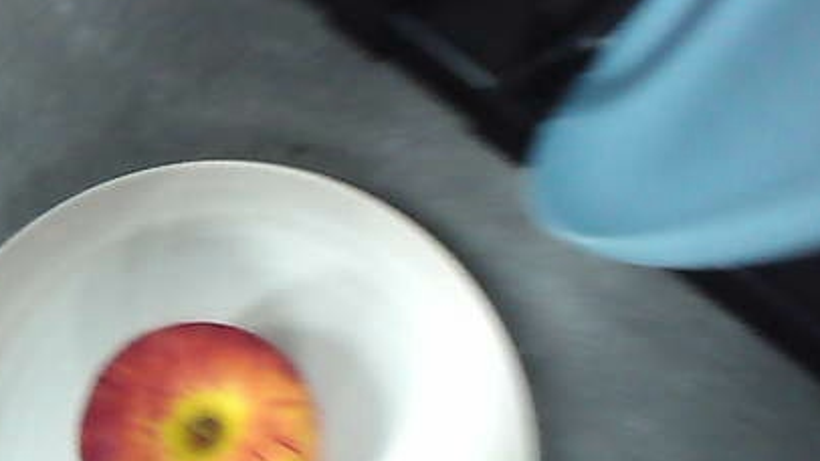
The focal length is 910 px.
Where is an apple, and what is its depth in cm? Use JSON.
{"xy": [196, 439], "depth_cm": 24.0}
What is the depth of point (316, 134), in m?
0.323
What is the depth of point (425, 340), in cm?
29.9
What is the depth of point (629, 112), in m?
0.236
